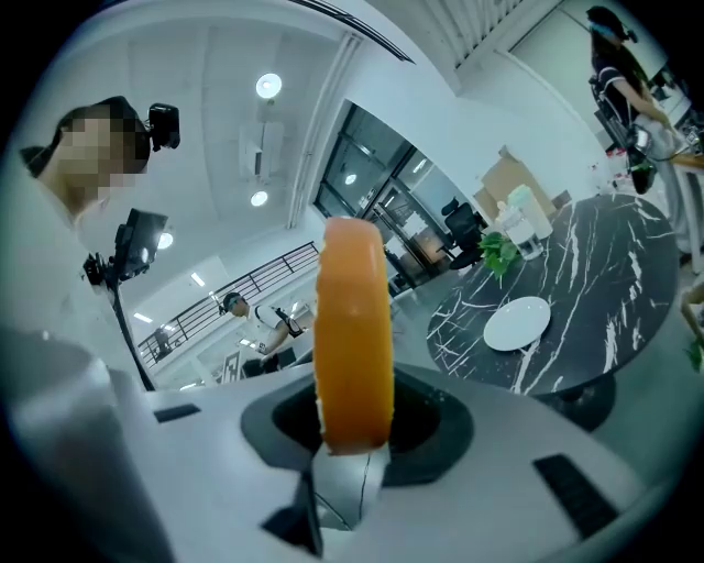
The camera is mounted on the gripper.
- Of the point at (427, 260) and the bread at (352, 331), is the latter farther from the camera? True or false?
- false
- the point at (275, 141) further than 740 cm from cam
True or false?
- false
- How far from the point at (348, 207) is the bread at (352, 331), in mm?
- roughly 5099 mm
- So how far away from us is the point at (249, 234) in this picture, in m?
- roughly 5.095 m
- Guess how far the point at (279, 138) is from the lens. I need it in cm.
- roughly 313.6 cm
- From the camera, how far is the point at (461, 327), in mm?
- roughly 439 mm
